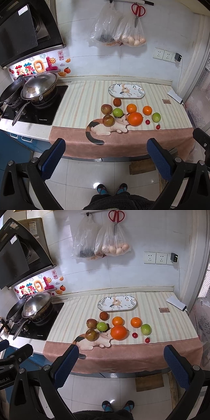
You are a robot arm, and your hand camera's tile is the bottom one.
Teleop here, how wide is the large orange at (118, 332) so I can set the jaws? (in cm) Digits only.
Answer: 8.6
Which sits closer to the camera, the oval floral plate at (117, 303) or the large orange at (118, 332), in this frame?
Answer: large orange
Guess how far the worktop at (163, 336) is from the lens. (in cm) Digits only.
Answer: 54.0
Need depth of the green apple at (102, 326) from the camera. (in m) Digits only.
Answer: 0.577
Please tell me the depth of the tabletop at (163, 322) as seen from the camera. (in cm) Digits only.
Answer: 60.6
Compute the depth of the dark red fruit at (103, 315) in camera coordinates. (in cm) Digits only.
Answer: 63.1
